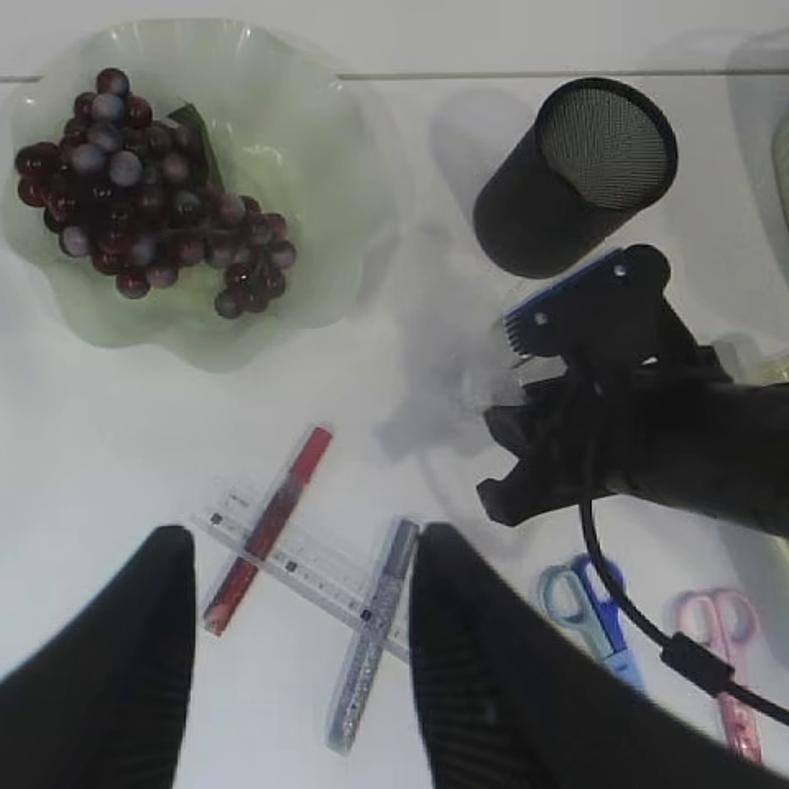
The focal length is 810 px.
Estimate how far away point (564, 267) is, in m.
0.526
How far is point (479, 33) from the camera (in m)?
0.579
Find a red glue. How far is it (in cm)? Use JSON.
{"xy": [272, 525], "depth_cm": 46.6}
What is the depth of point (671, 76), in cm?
59.2
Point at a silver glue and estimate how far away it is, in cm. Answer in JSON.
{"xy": [365, 648], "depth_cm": 45.7}
